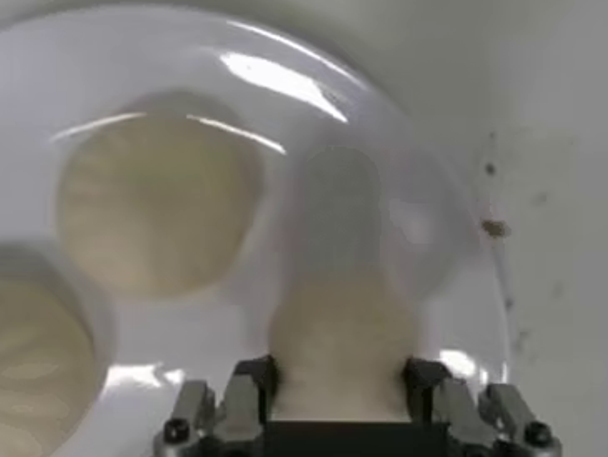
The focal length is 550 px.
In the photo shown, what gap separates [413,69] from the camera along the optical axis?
28.9 centimetres

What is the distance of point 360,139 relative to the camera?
0.270 metres

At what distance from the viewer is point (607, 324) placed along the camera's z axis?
30.1cm

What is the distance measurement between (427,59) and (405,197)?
0.078m

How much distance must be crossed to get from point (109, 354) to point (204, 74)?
14.0 centimetres

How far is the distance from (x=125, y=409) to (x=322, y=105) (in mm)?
177

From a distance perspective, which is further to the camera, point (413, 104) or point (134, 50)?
point (413, 104)

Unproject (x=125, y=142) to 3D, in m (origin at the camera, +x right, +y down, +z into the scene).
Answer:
(-0.082, -0.039, 0.252)

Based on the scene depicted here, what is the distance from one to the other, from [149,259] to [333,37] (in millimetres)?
146

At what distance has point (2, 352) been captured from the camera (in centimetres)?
24.2

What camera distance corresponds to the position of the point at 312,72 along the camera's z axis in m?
0.263

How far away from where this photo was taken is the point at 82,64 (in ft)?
0.807

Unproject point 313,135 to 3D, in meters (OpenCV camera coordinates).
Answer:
(0.005, -0.045, 0.267)

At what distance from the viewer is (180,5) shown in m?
0.275

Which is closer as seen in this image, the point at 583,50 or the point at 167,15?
the point at 167,15

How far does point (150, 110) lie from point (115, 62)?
0.083 feet

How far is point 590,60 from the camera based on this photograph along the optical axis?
11.90 inches

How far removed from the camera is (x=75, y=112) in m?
0.253

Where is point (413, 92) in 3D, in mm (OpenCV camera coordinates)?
(58, -71, 289)

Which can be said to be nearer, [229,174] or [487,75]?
[229,174]

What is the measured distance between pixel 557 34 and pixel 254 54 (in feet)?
0.560
